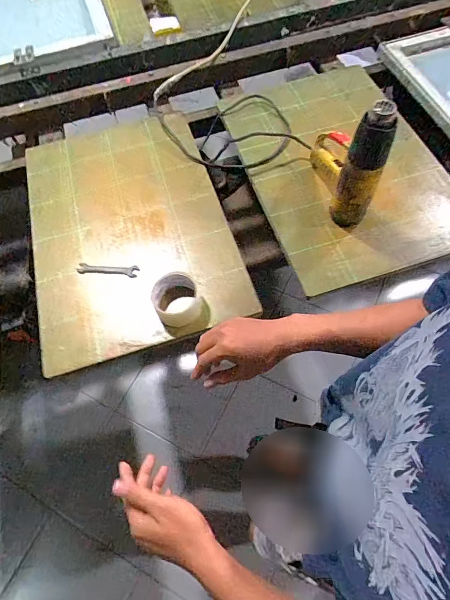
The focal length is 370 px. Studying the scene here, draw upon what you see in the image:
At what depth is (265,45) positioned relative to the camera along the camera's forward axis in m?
0.952

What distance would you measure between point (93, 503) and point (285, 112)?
1598 mm

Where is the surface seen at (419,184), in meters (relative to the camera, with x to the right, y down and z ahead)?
(0.413, -0.245, 0.783)

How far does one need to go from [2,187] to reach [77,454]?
3.682ft

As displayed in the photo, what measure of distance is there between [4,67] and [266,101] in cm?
69.2

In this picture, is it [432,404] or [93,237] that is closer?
[432,404]

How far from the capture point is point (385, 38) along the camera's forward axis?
0.963m

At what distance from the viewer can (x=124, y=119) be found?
925 millimetres

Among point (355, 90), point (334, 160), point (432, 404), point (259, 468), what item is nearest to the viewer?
point (432, 404)

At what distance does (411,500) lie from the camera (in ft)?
0.832

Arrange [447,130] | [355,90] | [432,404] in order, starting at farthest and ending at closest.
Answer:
[355,90] → [447,130] → [432,404]

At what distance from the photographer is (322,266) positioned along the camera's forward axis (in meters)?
0.712

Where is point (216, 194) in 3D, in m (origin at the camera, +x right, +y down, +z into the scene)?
(-0.018, -0.232, 0.803)

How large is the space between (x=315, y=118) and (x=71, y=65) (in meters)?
0.668

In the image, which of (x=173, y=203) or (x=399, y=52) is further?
(x=399, y=52)

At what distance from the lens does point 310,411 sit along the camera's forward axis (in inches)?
58.43

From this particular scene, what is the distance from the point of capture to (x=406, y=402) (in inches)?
11.94

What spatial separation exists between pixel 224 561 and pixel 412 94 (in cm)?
100.6

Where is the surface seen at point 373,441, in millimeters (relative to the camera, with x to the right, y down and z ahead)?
(142, 135, 352)

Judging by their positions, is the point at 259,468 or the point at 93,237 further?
the point at 259,468

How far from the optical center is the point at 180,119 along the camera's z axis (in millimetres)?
926

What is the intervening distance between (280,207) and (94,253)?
0.396m

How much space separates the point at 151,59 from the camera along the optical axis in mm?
1016
